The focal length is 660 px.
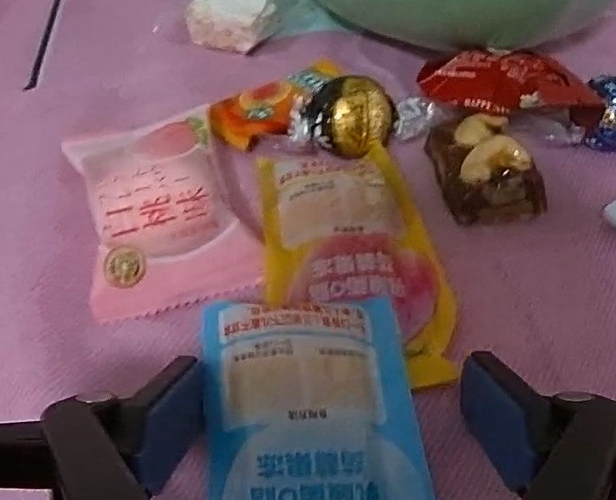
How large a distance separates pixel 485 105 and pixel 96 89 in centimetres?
15.6

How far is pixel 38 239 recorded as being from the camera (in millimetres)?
199

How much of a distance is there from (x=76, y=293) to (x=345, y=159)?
96 mm

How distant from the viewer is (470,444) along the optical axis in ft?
0.50

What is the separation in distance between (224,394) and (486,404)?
61 millimetres

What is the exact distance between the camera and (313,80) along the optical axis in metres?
0.24

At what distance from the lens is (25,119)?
244 mm

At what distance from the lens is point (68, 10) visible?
30.9 cm

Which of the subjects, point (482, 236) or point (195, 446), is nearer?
point (195, 446)

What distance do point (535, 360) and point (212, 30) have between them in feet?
0.63

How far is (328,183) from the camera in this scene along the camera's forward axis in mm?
200

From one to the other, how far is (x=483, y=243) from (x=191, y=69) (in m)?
0.14

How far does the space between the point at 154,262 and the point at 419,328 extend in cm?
7.5

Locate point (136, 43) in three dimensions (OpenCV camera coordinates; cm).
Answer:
(-7.9, -9.3, 28.2)

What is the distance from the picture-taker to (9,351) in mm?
171

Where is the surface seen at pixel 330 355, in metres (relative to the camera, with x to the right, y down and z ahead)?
(0.005, 0.025, 0.155)

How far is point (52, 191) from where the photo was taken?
0.705 feet

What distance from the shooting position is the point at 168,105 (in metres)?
0.25

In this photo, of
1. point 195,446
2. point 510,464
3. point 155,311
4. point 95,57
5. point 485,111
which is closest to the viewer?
point 510,464

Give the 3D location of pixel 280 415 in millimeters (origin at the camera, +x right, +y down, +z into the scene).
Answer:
(-6, 38, 146)

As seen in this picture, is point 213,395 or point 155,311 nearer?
point 213,395

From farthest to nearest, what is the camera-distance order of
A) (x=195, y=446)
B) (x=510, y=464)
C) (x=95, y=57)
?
(x=95, y=57)
(x=195, y=446)
(x=510, y=464)

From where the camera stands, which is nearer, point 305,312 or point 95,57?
point 305,312
